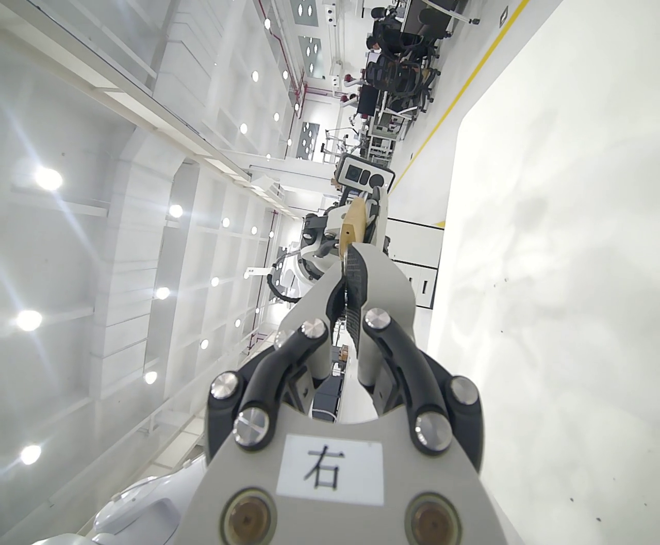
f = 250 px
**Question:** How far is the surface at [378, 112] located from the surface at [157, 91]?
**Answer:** They're about 339 centimetres apart.

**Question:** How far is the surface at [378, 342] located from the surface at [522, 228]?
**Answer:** They're about 30 centimetres apart.

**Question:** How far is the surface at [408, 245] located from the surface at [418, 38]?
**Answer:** They're about 327 centimetres apart.

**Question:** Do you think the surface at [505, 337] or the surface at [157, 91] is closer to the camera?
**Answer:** Closer: the surface at [505, 337]

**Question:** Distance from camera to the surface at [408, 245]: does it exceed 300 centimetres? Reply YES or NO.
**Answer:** NO

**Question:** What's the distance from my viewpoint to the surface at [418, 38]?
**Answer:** That's 328 centimetres.

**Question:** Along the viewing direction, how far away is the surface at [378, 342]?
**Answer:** Around 8 centimetres.

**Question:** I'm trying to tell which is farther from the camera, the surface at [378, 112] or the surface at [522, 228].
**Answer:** The surface at [378, 112] lies farther out.

